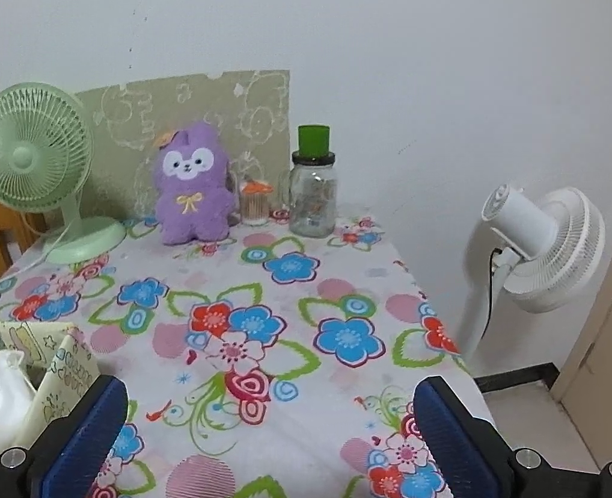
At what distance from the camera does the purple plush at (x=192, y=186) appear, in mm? It's roughly 604 mm from the lens.
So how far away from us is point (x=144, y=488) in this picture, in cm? Close to 23.5 cm.
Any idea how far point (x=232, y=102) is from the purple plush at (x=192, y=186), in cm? Around 19.4 cm.
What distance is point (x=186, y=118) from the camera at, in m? Roughly 0.664 m.
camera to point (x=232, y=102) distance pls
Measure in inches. 26.1 in or so.
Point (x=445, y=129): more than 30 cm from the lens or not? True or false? True.
